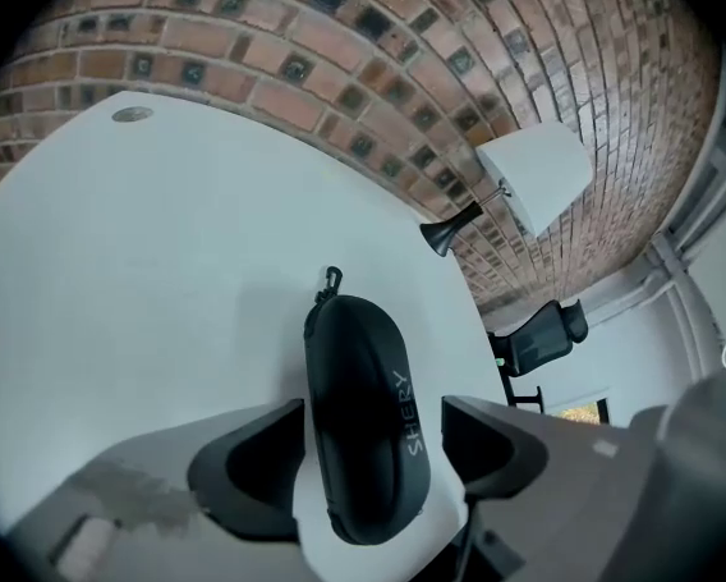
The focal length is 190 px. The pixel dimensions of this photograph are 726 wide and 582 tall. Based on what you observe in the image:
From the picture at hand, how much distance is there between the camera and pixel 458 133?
0.306 meters

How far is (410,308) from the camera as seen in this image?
24.6 centimetres

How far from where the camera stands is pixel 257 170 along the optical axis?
191 mm

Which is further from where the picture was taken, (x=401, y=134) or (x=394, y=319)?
(x=401, y=134)

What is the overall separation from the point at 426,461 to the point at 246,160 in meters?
0.324

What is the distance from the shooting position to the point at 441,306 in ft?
1.015

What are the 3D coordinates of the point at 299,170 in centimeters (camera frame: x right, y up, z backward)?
(-8.8, 16.9, -24.2)

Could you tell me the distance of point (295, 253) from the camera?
171mm

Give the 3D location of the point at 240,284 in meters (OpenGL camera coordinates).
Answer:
(-0.088, 0.005, -0.126)

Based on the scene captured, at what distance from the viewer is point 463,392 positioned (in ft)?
0.770

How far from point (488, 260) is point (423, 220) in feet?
1.530

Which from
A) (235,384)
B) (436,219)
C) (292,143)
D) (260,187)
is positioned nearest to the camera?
(235,384)

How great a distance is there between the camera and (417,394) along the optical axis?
0.179 m

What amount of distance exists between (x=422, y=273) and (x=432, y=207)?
0.258 metres

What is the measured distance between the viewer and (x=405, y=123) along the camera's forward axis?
0.946 feet

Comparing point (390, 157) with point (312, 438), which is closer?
point (312, 438)

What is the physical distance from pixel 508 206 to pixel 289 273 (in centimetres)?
64.6

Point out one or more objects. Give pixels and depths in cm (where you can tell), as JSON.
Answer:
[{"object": "office chair", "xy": [541, 333], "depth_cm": 95.3}, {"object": "black oval glasses case", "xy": [364, 412]}, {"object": "white table", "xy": [145, 251]}]
